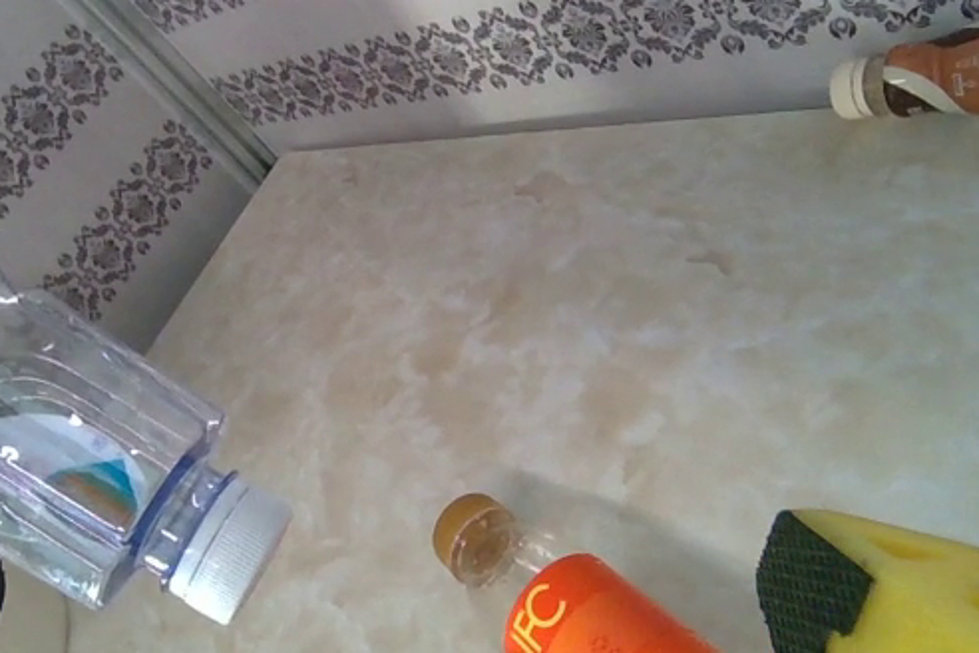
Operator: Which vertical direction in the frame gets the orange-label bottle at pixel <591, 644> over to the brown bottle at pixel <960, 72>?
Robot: Up
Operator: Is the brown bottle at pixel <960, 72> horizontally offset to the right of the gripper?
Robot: Yes
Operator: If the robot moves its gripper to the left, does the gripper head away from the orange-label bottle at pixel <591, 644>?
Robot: Yes
